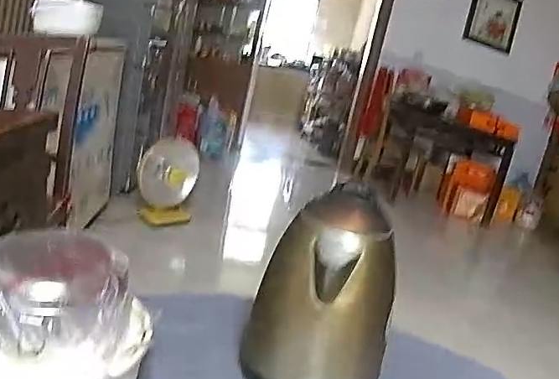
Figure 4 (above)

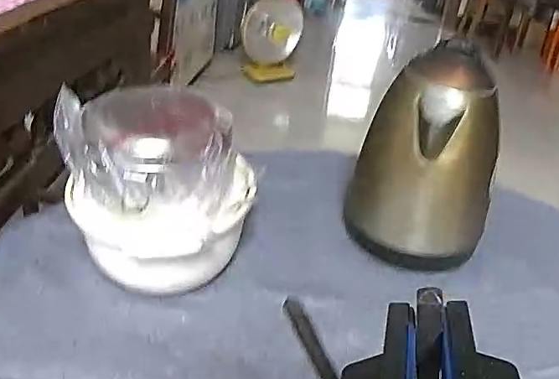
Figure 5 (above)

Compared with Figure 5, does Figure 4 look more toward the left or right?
Right
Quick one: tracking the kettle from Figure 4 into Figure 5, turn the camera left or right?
Right
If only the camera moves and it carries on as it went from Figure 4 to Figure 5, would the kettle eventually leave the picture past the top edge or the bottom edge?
The top edge
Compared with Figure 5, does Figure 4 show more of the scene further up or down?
Up
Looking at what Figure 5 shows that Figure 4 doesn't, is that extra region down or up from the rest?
Down
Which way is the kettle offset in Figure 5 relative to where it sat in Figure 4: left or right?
Right
